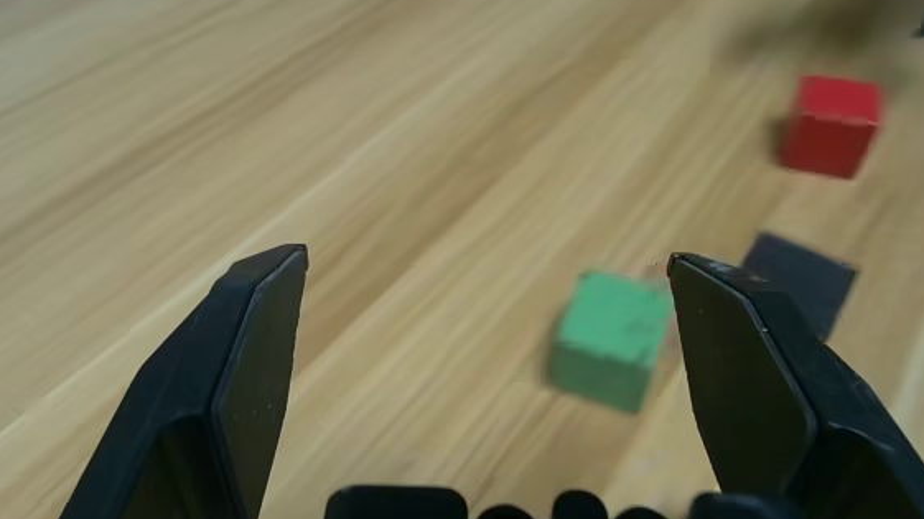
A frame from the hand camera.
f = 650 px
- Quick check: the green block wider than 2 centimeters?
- Yes
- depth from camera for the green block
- I'd say 25.1 centimeters.
